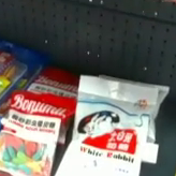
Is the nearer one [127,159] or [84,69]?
[127,159]

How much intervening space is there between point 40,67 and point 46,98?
131 mm

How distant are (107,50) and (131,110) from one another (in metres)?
0.145

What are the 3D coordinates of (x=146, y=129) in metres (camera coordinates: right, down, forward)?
(0.097, 0.070, 0.601)

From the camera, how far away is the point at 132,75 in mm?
726

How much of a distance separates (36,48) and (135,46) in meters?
0.224

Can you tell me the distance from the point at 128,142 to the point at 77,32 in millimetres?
251

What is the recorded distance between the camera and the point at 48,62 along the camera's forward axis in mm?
787

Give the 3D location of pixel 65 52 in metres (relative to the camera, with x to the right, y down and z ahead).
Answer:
(-0.047, -0.073, 0.756)

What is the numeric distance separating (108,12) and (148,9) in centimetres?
7.3

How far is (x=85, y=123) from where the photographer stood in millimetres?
603

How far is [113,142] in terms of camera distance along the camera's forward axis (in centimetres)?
58.2

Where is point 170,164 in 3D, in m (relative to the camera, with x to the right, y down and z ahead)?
(0.137, 0.130, 0.606)

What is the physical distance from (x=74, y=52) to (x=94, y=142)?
9.21 inches

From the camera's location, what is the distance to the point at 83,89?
65.0 centimetres

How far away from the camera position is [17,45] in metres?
0.756

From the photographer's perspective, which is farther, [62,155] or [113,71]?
[113,71]

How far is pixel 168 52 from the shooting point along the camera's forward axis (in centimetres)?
65.9

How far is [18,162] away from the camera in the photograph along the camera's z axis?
573mm

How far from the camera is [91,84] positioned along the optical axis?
648 mm
